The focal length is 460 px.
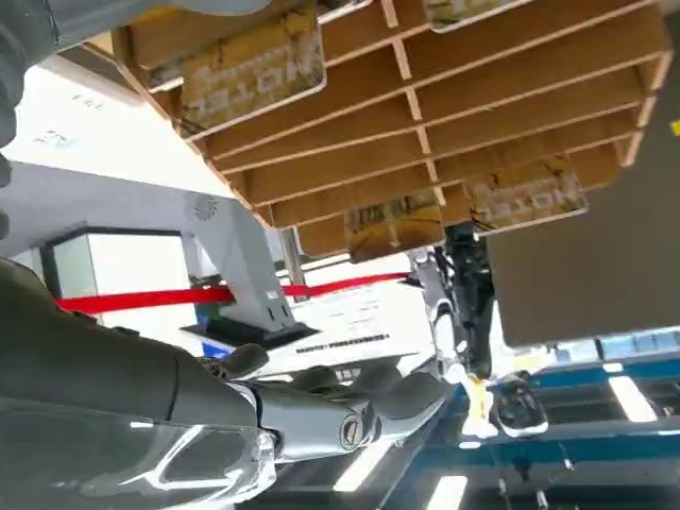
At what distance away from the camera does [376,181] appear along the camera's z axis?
0.266 m

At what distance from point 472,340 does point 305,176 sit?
2.029 meters

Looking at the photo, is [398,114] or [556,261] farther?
[556,261]

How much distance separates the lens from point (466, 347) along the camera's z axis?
7.013 ft

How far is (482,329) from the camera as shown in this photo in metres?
2.104

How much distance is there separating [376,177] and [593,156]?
120mm

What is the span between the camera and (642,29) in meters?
0.189

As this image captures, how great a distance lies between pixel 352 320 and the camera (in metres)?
8.347

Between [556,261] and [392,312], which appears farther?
[392,312]

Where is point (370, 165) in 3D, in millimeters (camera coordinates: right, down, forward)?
(15, -47, 240)

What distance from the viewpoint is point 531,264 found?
34.7 centimetres

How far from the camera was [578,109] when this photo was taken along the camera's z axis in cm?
21.9

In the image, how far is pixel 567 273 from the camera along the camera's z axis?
0.336 metres

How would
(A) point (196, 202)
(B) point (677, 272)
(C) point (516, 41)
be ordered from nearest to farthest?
(C) point (516, 41) < (B) point (677, 272) < (A) point (196, 202)

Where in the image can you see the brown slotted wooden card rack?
(443, 118)

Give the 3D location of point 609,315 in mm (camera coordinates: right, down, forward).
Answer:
(183, 41, 319)

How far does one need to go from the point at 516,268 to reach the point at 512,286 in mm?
14
